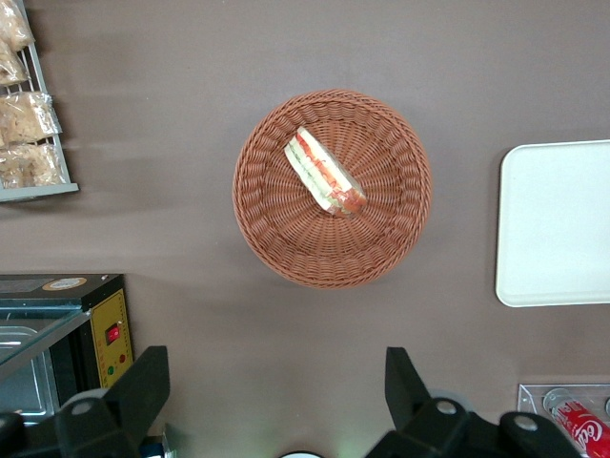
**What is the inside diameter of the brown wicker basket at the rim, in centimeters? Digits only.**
27.5

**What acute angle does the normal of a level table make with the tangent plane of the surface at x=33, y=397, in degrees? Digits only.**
88

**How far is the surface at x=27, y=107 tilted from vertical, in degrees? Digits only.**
80

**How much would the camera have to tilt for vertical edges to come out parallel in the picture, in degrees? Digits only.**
79

